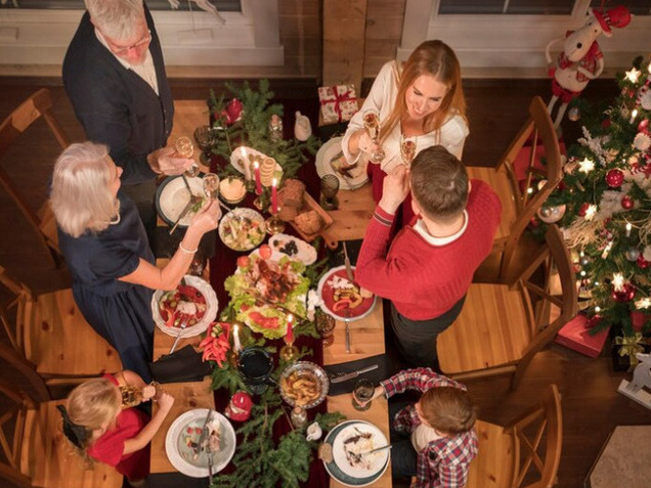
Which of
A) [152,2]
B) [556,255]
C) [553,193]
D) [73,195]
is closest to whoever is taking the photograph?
[73,195]

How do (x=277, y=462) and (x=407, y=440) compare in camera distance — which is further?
(x=407, y=440)

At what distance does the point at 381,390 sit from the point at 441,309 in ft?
1.37

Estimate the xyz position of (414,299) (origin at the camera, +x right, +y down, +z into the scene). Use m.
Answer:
(0.35, 0.22, 2.62)

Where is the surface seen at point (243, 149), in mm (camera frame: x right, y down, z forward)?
(-378, -432, 3054)

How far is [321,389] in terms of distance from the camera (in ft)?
8.71

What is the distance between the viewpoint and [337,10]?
3689mm

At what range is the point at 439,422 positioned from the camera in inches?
97.7

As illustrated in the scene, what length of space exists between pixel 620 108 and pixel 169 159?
7.62 ft

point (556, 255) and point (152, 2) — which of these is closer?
point (556, 255)

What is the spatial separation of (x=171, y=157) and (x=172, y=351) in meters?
0.87

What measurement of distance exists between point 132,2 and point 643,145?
2.32 meters

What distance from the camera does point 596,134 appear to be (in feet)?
11.9

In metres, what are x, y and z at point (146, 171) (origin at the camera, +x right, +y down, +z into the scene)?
(-0.81, -0.33, 3.01)

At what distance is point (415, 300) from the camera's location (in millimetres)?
2636

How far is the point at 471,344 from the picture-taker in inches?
126

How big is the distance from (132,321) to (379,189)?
1262mm

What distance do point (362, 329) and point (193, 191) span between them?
40.5 inches

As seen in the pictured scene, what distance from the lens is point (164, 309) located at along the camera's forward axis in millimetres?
2839

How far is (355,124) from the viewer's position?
9.85 ft

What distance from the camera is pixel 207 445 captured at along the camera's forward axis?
256 cm

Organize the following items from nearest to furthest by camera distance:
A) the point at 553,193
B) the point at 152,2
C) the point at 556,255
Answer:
the point at 556,255
the point at 553,193
the point at 152,2
